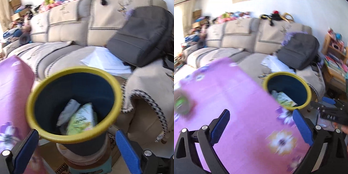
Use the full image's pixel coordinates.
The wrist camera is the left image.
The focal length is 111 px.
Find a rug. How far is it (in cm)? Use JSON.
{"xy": [63, 170], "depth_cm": 71.5}
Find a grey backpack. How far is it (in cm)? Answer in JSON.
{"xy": [142, 36], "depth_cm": 39.6}
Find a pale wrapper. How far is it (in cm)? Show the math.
Pixel: (69, 107)
Edge pixels: (58, 126), (76, 101)
Apparent size = √((76 − 58)² + (126 − 101)²) = 31 px
True size ≈ 11.0 cm
Distance from the camera = focal length × true size / apparent size = 111 × 11.0 / 31 = 39.4 cm
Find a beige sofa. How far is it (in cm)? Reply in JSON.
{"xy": [67, 29], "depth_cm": 112.8}
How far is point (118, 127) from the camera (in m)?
0.604
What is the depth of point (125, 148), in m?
0.086
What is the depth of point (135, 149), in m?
0.075
